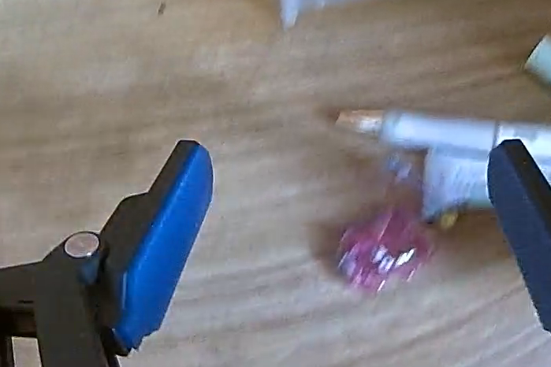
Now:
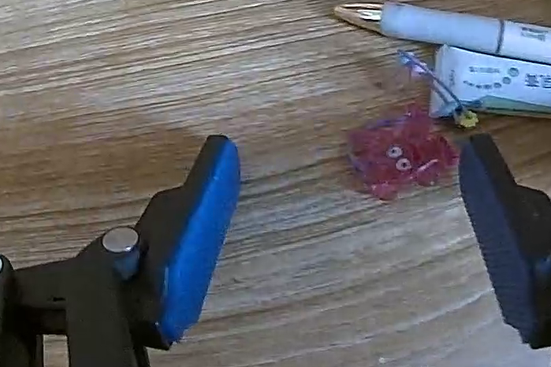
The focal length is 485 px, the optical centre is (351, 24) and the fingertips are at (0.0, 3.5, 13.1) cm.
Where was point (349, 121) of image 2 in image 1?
[338, 219]
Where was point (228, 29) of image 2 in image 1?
[225, 126]
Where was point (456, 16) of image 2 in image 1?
[444, 120]
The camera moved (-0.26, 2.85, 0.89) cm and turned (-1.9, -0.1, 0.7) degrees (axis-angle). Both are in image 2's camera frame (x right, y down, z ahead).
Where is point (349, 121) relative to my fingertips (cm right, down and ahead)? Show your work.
Same point in image 1: (338, 219)
Lens distortion: too large to triangulate
Estimated depth ≈ 13.8 cm
Right of the camera = (x − centre x) × depth ÷ focal length = (349 − 351) × 13.8 ÷ 485 = -0.1 cm
Down from the camera = (y − centre y) × depth ÷ focal length = (121 − 24) × 13.8 ÷ 485 = 2.8 cm
From the fingertips = (right, down, depth) − fingertips = (-0.1, 2.8, 13.8) − (0.0, 3.5, 13.1) = (-0.1, -0.7, 0.7) cm
Between the fingers? maybe
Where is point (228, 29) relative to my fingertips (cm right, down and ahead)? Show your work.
Same point in image 1: (225, 126)
Lens distortion: small
Corrected for the turn = (225, 126) rotated by (1.9, 0.1, -0.7) degrees = (228, 111)
Parallax in y = 111 − 29 = 82 px
Pixels from centre = 111 − 24 = 87 px
Depth = (focal length × move down − pixels from centre × move ahead) ÷ parallax = (485 × 2.85 − 87 × 0.89) ÷ 82 = (1382.25 − 77.43) ÷ 82 = 1304.82 ÷ 82 = 15.9 cm
Right of the camera = (x − centre x) × depth ÷ focal length = (228 − 351) × 15.9 ÷ 485 = -4.0 cm
Down from the camera = (y − centre y) × depth ÷ focal length = (29 − 24) × 15.9 ÷ 485 = 0.2 cm
From the fingertips = (right, down, depth) − fingertips = (-4.0, 0.2, 15.9) − (0.0, 3.5, 13.1) = (-4.0, -3.3, 2.8) cm
Between the fingers? no
